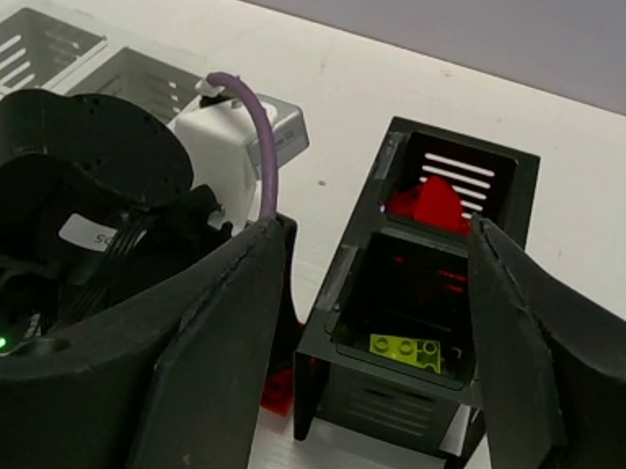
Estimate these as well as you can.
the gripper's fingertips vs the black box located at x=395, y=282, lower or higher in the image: higher
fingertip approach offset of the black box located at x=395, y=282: 11.9 cm
